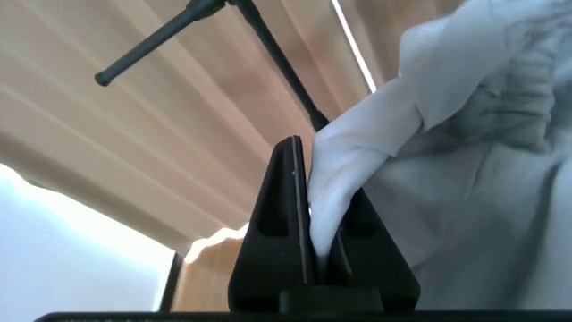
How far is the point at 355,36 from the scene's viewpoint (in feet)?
2.447

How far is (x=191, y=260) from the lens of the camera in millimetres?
1672

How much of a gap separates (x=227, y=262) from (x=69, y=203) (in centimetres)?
78.1

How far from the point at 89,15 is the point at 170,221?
3.381 feet

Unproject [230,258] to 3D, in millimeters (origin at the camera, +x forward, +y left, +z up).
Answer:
(1542, 278, -519)

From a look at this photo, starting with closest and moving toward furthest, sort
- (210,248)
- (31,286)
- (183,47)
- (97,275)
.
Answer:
(183,47)
(31,286)
(97,275)
(210,248)

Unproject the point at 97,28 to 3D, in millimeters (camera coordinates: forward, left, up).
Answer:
(716, 461, 334)

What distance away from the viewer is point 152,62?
31.22 inches

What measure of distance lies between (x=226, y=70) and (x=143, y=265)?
1.200 m

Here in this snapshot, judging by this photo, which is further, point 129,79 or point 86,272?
point 86,272

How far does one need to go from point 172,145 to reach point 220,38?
46.0cm

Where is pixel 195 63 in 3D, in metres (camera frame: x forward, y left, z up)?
(0.801, 0.241, 0.274)

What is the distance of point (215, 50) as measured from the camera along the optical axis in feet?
2.530

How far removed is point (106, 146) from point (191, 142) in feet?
1.051

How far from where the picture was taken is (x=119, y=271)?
4.598 ft

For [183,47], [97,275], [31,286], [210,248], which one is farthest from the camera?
[210,248]

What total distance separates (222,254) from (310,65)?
1180mm

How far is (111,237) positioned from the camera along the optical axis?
1.411 meters

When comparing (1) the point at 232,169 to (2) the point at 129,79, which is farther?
(1) the point at 232,169

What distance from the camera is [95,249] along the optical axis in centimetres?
133.5

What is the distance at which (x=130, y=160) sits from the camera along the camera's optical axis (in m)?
1.112

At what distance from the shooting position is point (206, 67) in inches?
31.93

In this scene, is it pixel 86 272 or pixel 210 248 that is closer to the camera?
pixel 86 272
